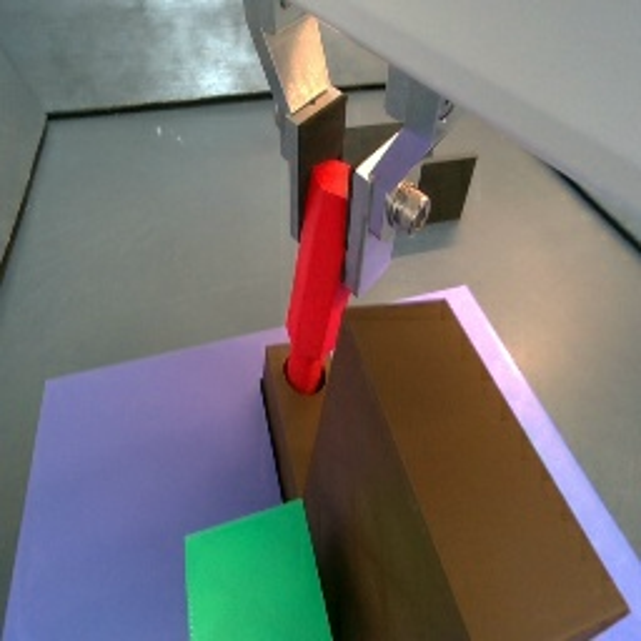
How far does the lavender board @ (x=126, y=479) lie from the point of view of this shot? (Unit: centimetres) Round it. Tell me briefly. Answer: That's 16 centimeters.
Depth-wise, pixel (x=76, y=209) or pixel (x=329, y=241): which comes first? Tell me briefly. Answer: Pixel (x=329, y=241) is closer.
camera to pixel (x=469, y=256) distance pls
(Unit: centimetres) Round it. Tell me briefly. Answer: The depth is 34 centimeters.
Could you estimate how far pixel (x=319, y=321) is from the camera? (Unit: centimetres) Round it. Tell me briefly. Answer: Around 16 centimeters.
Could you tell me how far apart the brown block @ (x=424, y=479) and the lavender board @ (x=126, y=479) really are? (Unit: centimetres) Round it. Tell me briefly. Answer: They're about 13 centimeters apart.
